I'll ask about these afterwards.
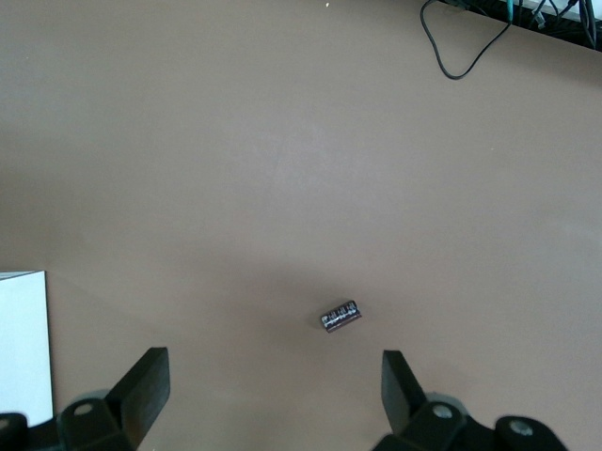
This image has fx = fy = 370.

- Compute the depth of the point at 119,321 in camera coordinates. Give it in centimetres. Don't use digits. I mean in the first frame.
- Sixty-one centimetres
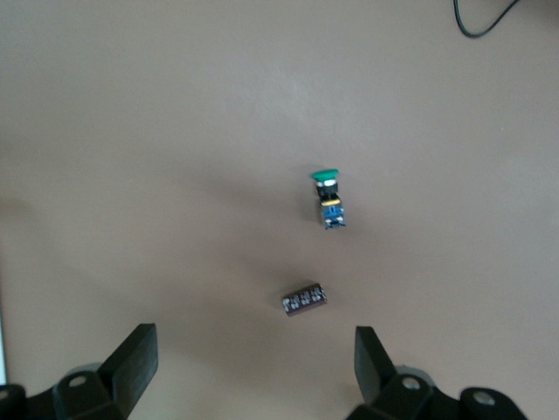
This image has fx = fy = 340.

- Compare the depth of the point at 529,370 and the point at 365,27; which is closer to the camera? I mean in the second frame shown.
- The point at 365,27
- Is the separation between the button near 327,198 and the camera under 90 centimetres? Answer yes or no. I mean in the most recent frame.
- Yes
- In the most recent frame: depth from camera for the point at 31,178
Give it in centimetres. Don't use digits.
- Fifty centimetres
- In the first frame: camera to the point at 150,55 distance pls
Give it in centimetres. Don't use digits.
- Fifty-eight centimetres
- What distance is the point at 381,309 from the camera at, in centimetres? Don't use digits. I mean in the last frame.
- Fifty-two centimetres
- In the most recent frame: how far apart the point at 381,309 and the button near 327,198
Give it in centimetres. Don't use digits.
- Twenty centimetres
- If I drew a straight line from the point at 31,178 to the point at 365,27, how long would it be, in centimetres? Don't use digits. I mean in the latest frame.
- Fifty-two centimetres
